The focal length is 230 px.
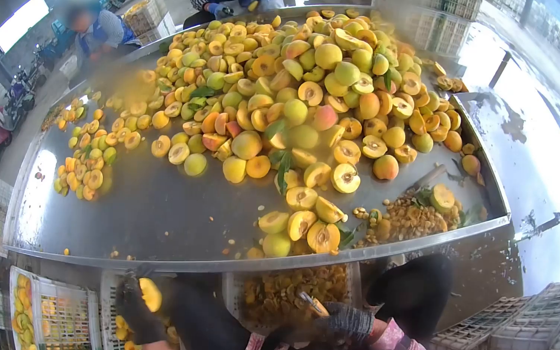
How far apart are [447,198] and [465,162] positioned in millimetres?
180

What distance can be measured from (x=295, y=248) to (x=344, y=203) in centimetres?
14.4

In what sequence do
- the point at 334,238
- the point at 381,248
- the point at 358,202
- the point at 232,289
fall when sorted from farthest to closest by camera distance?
1. the point at 232,289
2. the point at 358,202
3. the point at 334,238
4. the point at 381,248

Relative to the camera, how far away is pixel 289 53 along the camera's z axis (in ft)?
1.648

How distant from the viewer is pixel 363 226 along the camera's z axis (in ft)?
1.455

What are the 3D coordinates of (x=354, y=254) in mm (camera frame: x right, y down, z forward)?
(132, 138, 373)

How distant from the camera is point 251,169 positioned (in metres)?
0.511

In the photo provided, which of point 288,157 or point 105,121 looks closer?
point 288,157

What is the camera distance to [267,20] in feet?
3.167

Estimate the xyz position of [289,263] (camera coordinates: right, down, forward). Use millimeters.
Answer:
(16, 153, 377)

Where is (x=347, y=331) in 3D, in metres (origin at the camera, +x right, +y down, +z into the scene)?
(0.111, 0.250, 0.300)

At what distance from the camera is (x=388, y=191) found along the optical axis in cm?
47.9

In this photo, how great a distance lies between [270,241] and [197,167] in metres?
0.269

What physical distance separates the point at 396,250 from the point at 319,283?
0.300 metres

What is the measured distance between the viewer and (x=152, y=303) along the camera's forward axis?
11.33 inches

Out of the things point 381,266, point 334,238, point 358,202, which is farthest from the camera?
point 381,266

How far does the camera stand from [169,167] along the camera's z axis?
23.69 inches

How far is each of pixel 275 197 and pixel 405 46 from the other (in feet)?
2.345

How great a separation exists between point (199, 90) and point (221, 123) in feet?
0.650

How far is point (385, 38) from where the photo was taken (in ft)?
1.804

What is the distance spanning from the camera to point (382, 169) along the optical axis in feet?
1.550

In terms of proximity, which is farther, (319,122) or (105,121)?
(105,121)
